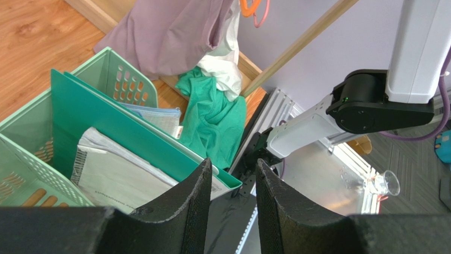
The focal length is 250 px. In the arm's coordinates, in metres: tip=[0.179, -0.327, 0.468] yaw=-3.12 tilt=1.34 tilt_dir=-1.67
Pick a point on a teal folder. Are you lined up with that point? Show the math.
Teal folder: at (83, 111)
Where the gripper would land if it went straight down: (134, 220)
Offset right in the picture ≈ -0.110 m
Offset up in the picture ≈ 0.096 m
Picture right, in the arm's axes = (cos(yaw), sin(yaw)) = (cos(-3.12), sin(-3.12)) = (-1.000, -0.022)
Picture up, in the arm's axes = (-sin(yaw), cos(yaw)) = (0.022, -1.000)
Move = offset right × picture right + offset up × picture up = -0.110 × (-1.000, -0.022) + 0.096 × (0.022, -1.000) = (0.112, -0.094) m
Goal = tip + move = (0.179, -0.327) + (0.112, -0.094) = (0.291, -0.421) m
Distance to move = √(0.112² + (-0.094)²) = 0.146 m
Lined up (within 0.02 m)? 0.146 ≥ 0.02, so no
